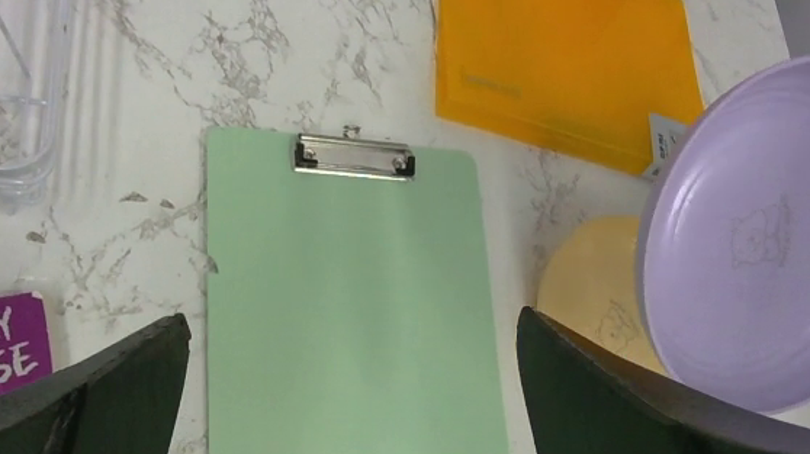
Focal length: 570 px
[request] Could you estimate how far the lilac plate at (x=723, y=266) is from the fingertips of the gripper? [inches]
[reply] 10.5
